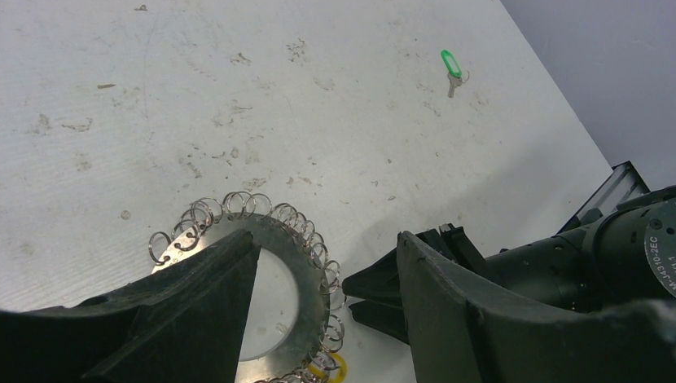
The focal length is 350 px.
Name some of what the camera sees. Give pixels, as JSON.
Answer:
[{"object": "ring", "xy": [298, 257]}]

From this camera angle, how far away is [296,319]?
283 millimetres

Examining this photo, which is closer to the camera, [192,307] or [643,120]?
[192,307]

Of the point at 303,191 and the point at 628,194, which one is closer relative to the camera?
the point at 303,191

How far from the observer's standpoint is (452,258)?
250 millimetres

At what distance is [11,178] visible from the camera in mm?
231

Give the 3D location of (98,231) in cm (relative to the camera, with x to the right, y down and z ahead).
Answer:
(-16.7, 2.8, 24.2)

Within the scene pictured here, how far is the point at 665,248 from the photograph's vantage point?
0.162 meters

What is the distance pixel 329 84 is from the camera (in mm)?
395

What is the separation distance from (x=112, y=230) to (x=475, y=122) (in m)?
0.452

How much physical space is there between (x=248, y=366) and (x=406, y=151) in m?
0.275

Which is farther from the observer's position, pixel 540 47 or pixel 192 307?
pixel 540 47

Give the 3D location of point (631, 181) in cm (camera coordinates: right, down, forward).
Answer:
(56.0, -1.9, 66.7)

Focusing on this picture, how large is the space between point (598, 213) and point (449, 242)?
444mm

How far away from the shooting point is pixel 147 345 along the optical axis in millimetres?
65

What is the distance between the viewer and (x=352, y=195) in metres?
0.353

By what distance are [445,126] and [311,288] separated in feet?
0.944

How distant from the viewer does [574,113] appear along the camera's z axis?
66.2cm
